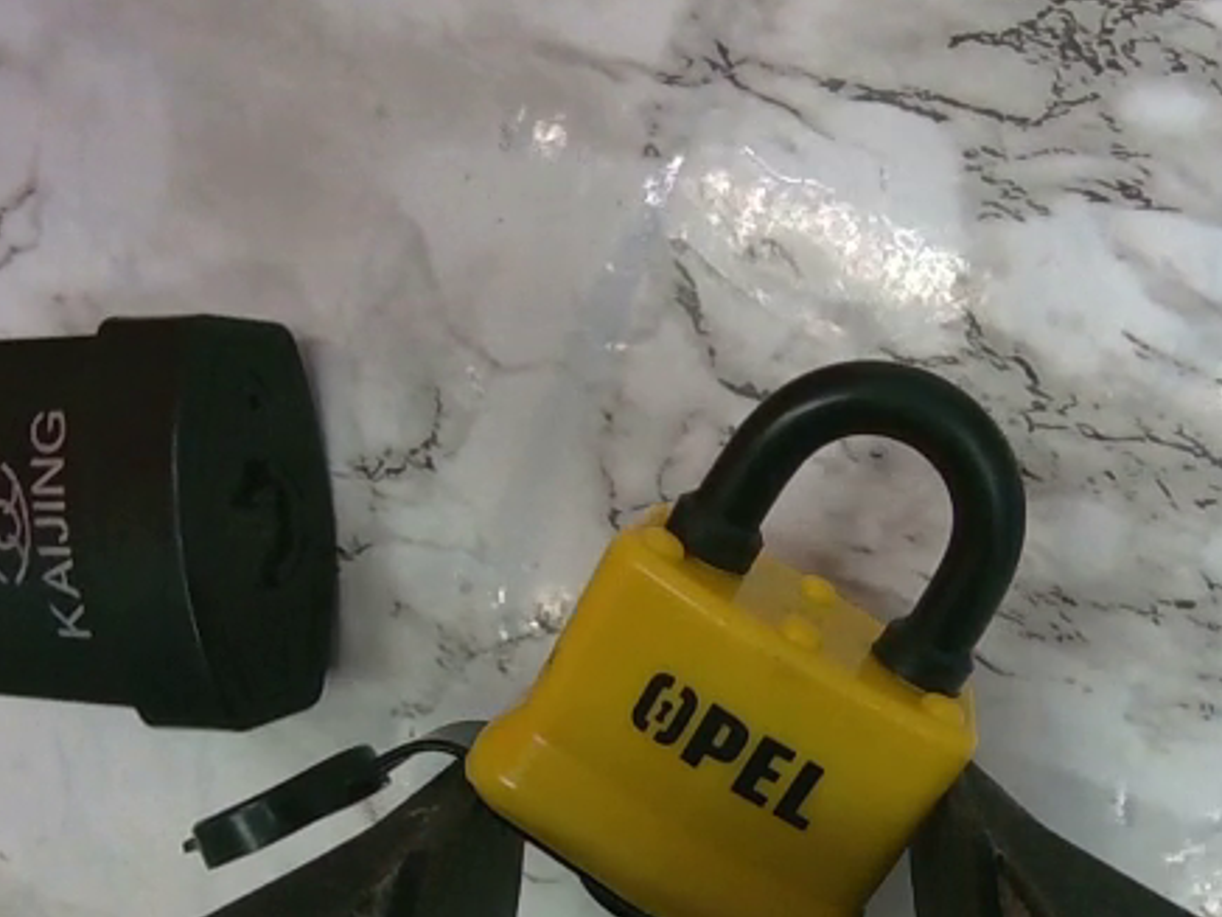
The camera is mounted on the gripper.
**Question:** Is the yellow-bodied padlock at 730,747 narrow enough to fit between gripper fingers opened all the way to 57 millimeters? Reply YES or NO.
**Answer:** YES

**Question:** To land on the yellow-bodied padlock at 730,747, should the black padlock at 130,472 move up or down on screen?
**Answer:** down

**Question:** Imagine someone sliding the yellow-bodied padlock at 730,747 over to the black padlock at 130,472. Right or left, in the image?
**Answer:** left

